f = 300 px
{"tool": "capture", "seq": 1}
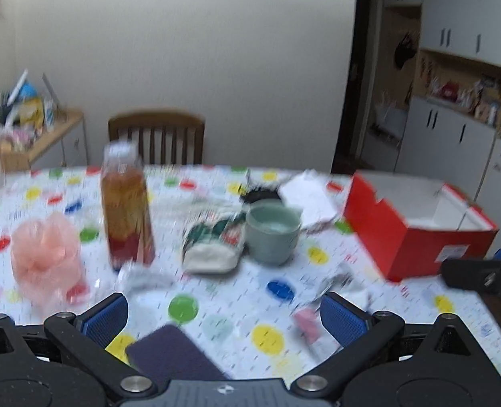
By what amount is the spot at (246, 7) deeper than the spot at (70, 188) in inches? Depth difference is 20.9 inches.
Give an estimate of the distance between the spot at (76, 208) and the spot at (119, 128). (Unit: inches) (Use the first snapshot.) 31.9 inches or so.
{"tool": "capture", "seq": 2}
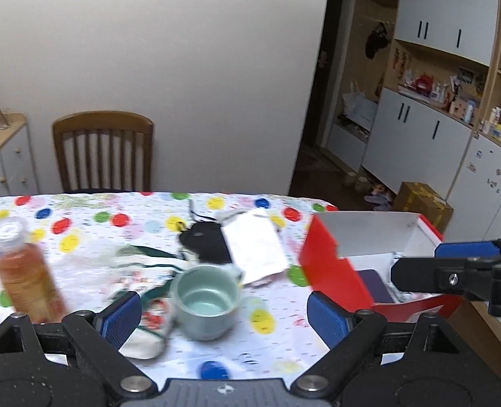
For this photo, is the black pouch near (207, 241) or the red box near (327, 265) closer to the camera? That would be the red box.
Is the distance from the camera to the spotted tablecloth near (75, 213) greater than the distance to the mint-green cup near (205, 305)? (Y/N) Y
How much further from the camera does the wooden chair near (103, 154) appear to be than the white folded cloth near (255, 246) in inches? 26.9 inches behind.
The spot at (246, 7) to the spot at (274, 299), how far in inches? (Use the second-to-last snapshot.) Approximately 50.0 inches.
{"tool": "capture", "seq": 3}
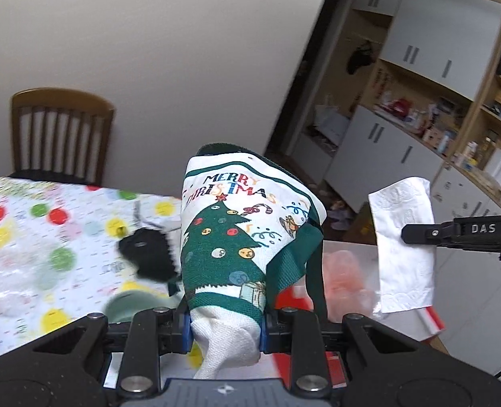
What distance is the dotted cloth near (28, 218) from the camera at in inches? The dotted cloth near (28, 218) sits about 16.4 inches away.
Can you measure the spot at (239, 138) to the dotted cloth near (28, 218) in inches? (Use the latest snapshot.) Approximately 41.7 inches.
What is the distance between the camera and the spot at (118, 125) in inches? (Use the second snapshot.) The camera is 43.5 inches from the spot at (118, 125).
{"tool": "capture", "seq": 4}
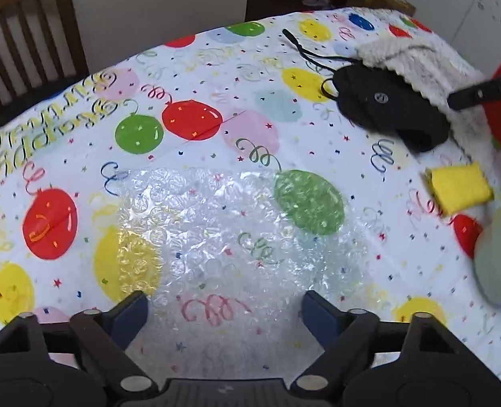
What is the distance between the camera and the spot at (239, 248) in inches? Estimated at 6.9 inches.
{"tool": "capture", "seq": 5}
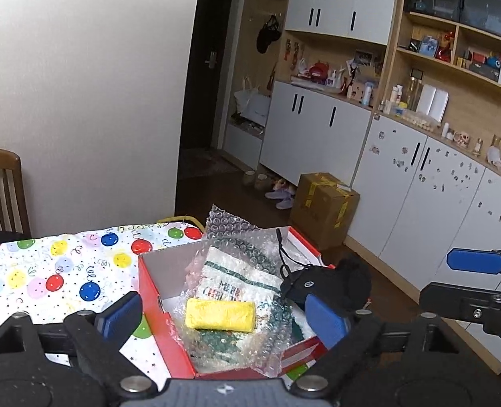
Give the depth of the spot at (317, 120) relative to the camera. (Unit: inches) Somewhere near 86.0 inches.
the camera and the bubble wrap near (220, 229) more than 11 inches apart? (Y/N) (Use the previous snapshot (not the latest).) N
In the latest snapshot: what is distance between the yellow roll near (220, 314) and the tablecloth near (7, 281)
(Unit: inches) Around 15.8 inches.
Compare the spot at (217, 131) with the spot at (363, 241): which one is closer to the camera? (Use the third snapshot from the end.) The spot at (217, 131) is closer.
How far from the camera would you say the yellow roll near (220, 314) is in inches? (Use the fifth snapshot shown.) Maybe 14.1 inches.
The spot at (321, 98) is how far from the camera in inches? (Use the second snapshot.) It's 123.4 inches away.
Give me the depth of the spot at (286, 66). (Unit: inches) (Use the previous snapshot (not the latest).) 10.5 inches.
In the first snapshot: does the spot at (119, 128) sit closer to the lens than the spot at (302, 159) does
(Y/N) Y
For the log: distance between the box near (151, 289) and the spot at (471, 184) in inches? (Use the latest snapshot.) Just about 67.1 inches.
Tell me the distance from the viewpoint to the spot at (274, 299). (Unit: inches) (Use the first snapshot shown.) 15.9 inches or so.
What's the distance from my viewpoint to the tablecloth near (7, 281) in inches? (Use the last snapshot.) 15.6 inches.
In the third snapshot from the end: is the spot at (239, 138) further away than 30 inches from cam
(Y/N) Y
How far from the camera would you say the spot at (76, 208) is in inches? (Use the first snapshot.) Maybe 21.7 inches.
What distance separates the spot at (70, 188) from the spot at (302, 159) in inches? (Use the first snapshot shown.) Estimated: 47.4 inches.
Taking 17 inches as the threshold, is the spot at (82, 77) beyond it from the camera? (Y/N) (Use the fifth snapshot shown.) Y
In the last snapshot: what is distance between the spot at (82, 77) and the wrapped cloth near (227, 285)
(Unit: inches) It's about 40.5 inches.
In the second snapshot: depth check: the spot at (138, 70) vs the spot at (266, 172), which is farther I think the spot at (266, 172).
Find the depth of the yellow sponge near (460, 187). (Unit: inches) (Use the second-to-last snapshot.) The camera is 8.4 inches from the yellow sponge near (460, 187).
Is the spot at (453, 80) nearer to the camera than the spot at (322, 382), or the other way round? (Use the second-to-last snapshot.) The spot at (322, 382) sits closer.
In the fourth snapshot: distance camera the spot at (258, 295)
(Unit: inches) It's roughly 6.4 inches from the lens.
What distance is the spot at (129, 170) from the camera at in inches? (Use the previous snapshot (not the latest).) I'd estimate 7.5 inches.
